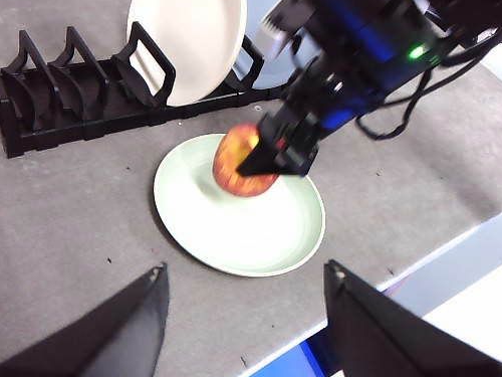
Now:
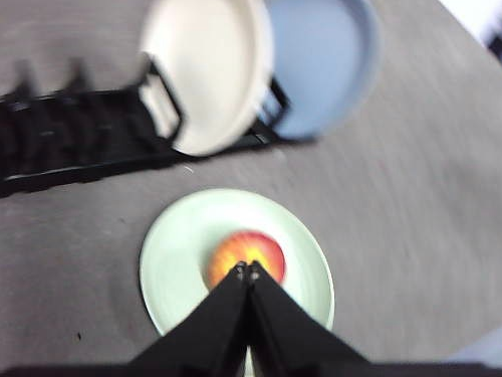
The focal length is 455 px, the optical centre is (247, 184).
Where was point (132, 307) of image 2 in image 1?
[150, 236]
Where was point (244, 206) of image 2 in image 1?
hidden
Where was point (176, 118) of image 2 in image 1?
[164, 77]
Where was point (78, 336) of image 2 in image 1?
[109, 260]
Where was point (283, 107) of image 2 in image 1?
[254, 60]
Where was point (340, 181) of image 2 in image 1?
hidden
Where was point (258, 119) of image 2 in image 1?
[233, 74]
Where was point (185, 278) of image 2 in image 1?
[193, 210]
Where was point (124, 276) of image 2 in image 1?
[139, 213]
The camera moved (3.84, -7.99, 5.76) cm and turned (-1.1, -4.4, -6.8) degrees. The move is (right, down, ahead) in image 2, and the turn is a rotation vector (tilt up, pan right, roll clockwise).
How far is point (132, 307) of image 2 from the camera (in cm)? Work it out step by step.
Same point in image 1: (150, 236)
Lens distortion: small
Corrected for the turn = (150, 236) rotated by (1.1, 4.4, 6.8) degrees = (181, 217)
Parallax in y = 217 - 307 = -90 px
Pixels from centre = 217 - 184 = 33 px
Depth = (focal length × move down - pixels from centre × move ahead) / parallax = (455 × (-7.99) - 33 × 5.76) / (-90) = (-3635.45 - 190.08) / (-90) = -3825.53 / (-90) = 42.5 cm
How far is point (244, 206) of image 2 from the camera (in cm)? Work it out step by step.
Same point in image 1: hidden, so can't triangulate
Depth ≈ 51.4 cm
